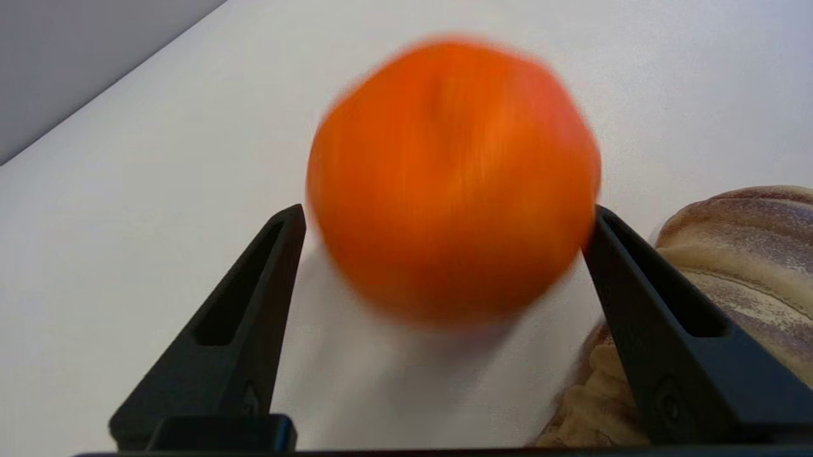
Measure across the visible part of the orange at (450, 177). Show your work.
Physical span ≈ 6.3 cm
Endpoints: (373, 73), (539, 297)
Span in the image = sqrt((539 - 373)^2 + (297 - 73)^2) = 279 px
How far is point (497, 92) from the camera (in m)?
0.080
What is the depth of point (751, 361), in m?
0.067
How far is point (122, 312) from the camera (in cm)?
14.4
